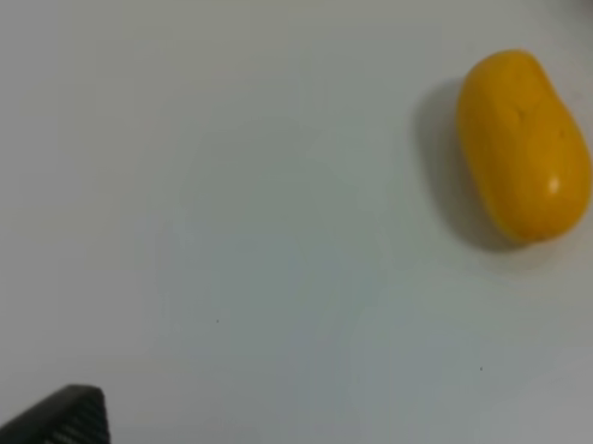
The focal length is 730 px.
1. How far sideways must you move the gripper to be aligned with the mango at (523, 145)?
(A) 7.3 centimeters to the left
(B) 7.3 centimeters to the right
B
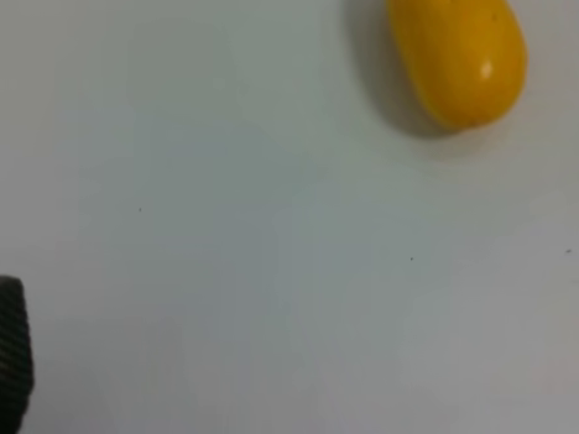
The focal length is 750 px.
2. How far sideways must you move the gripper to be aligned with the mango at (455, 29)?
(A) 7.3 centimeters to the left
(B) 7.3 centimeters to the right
B
